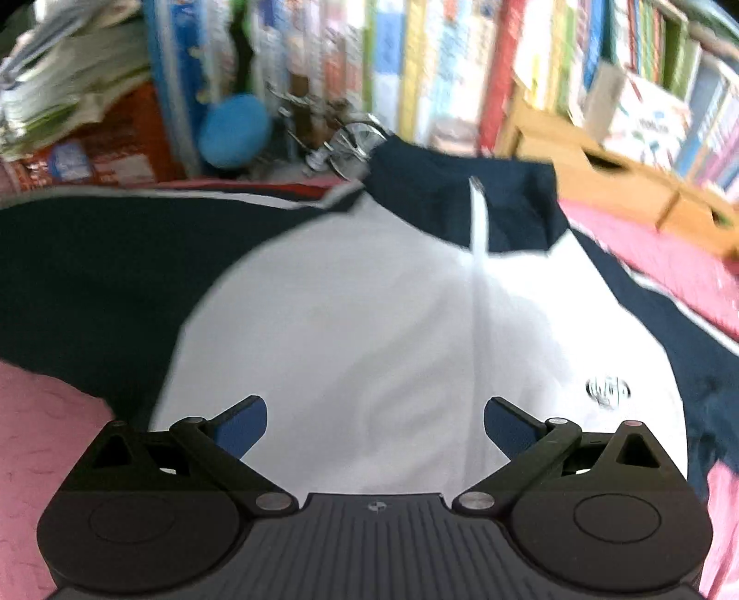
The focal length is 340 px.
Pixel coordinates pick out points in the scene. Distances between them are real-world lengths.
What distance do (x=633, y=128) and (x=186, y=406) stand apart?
0.470m

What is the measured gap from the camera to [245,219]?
0.913 ft

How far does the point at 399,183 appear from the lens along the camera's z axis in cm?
30.3

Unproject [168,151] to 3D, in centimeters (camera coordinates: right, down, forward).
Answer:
(-23.3, -18.9, 31.6)

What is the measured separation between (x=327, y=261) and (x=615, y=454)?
0.226 m

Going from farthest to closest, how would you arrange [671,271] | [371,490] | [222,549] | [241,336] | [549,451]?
[671,271]
[241,336]
[371,490]
[549,451]
[222,549]

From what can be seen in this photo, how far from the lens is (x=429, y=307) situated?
0.786ft

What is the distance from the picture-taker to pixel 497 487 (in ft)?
0.198

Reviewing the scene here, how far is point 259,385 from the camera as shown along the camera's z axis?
0.666ft

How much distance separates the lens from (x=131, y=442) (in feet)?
0.222

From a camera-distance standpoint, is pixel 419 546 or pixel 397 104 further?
pixel 397 104

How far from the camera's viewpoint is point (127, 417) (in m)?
0.180

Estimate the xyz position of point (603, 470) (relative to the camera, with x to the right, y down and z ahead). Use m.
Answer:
(0.049, 0.032, 0.059)

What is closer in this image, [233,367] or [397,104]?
[233,367]

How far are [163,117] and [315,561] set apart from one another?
16.10 inches

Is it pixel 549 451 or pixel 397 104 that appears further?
pixel 397 104

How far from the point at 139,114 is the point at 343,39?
230 mm

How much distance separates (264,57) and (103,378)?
1.049ft

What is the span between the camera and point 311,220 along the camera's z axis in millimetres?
281

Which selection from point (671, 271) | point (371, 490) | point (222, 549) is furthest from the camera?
point (671, 271)

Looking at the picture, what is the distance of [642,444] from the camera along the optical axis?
2.64 inches

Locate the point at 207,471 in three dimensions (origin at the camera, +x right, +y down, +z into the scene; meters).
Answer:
(-0.036, 0.032, 0.064)

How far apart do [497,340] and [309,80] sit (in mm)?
304
